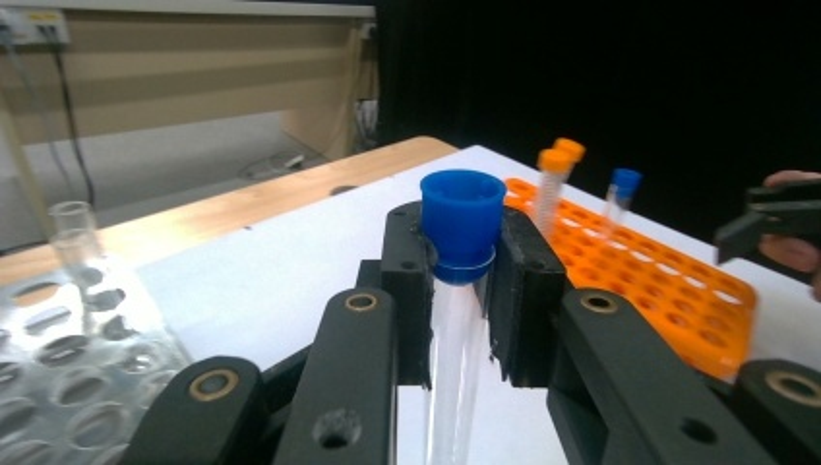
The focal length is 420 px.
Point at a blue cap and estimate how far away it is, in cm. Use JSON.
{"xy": [465, 245], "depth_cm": 9.0}
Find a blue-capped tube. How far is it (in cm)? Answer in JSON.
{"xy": [457, 324], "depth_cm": 9.9}
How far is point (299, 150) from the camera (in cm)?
214.3
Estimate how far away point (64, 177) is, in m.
1.30
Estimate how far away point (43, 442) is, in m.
0.15
